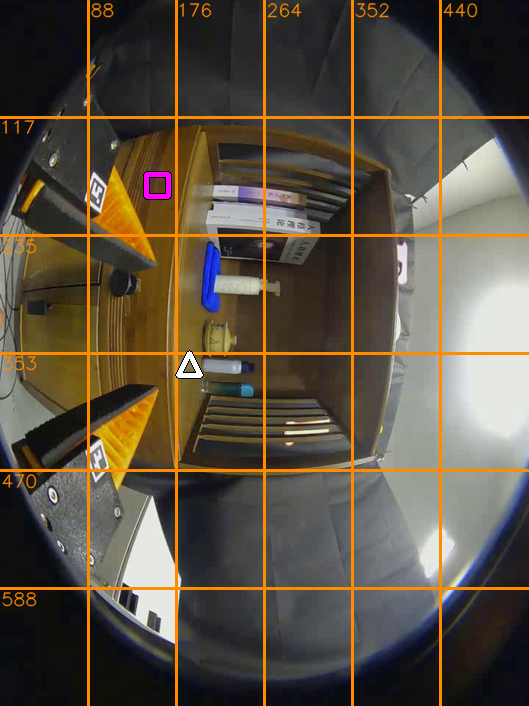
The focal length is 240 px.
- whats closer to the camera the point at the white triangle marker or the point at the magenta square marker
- the point at the magenta square marker
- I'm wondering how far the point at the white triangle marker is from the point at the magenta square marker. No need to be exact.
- 30 centimetres
